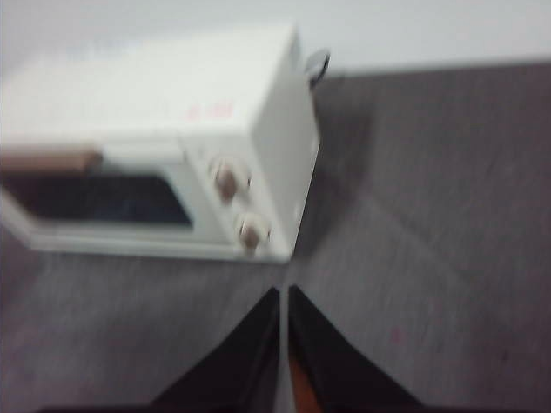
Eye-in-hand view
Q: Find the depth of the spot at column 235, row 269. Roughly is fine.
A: The depth is 46 cm.
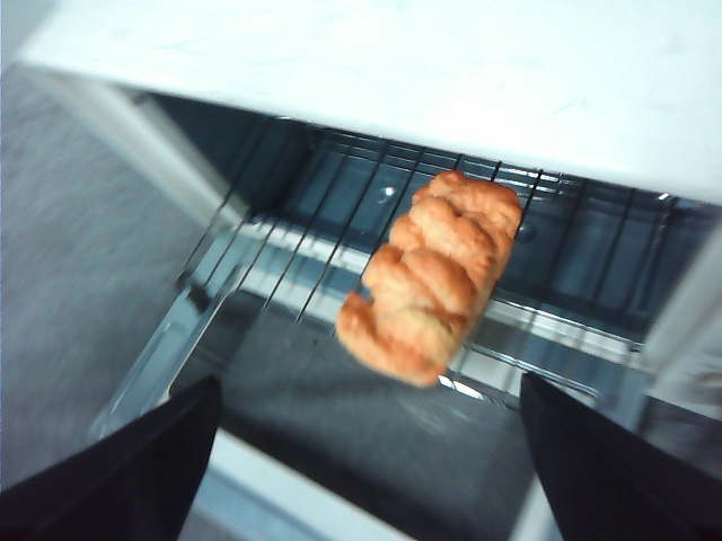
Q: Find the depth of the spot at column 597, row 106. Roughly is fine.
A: The depth is 13 cm.
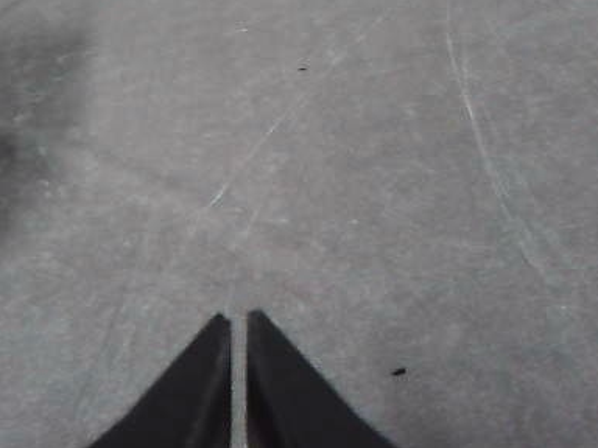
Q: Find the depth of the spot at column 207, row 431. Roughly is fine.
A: The depth is 9 cm.
